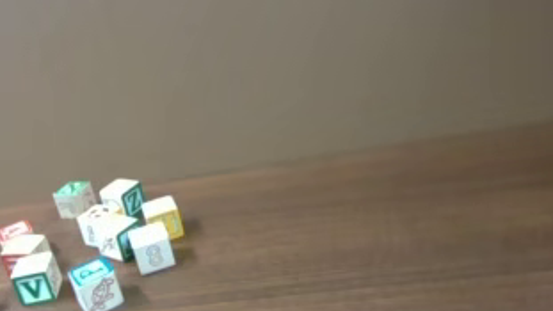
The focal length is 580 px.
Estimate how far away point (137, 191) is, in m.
0.572
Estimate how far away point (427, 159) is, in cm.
57.8
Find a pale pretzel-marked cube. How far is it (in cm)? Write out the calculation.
Location: (148, 237)
Edges: (145, 226), (158, 269)
Span in pixels = sqrt((158 - 145)**2 + (269 - 226)**2) = 45 px
True span ~ 3.7 cm
Depth = focal length * true span / span in pixels = 580 * 3.7 / 45 = 47.7 cm
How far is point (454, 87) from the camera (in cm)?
59.7
